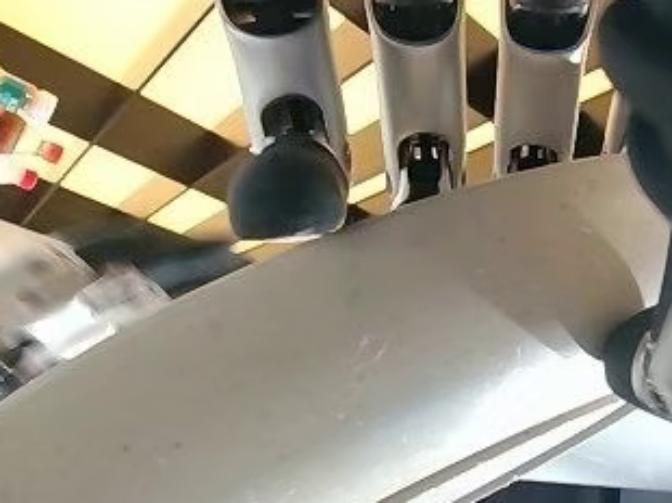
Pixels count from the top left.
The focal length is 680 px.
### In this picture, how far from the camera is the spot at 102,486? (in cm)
12.5 cm.

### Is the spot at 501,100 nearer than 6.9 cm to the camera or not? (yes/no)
No.

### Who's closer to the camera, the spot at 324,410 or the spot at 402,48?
The spot at 324,410.

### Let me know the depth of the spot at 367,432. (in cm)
11.8 cm.

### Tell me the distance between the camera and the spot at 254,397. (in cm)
12.0 cm.

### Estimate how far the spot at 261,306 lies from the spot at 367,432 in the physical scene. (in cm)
2.9 cm.

